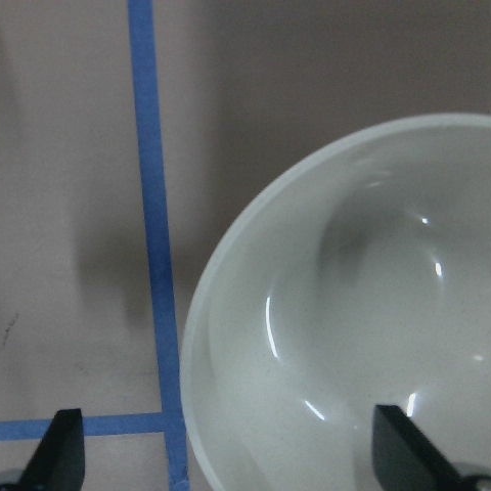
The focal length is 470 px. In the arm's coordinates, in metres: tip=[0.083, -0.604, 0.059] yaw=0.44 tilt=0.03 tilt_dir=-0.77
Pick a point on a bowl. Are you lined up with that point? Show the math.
Bowl: pixel (354, 292)
Spot straight below the gripper: (214, 358)
Error right in the image ≈ 0.061 m
Error up in the image ≈ 0.029 m
Image right, in the arm's axes = (cos(yaw), sin(yaw)) = (cos(0.44), sin(0.44)) = (0.905, 0.426)
Image up, in the arm's axes = (-sin(yaw), cos(yaw)) = (-0.426, 0.905)
Move = error right × image right + error up × image up = 0.061 × (0.905, 0.426) + 0.029 × (-0.426, 0.905) = (0.043, 0.052) m
Target = tip + move = (0.083, -0.604) + (0.043, 0.052) = (0.126, -0.552) m
Distance to move = √(0.043² + 0.052²) = 0.067 m
Lined up (within 0.02 m)? 0.067 ≥ 0.02, so no
